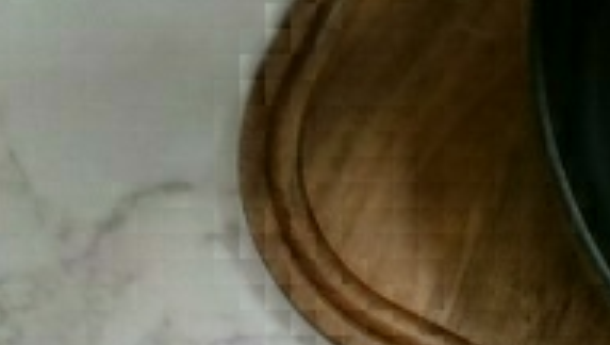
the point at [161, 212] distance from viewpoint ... 26.1 cm
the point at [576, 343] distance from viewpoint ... 23.2 cm
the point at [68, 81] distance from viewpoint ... 27.0 cm
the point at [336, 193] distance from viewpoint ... 24.3 cm
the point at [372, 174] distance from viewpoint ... 24.3 cm
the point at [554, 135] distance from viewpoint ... 17.6 cm
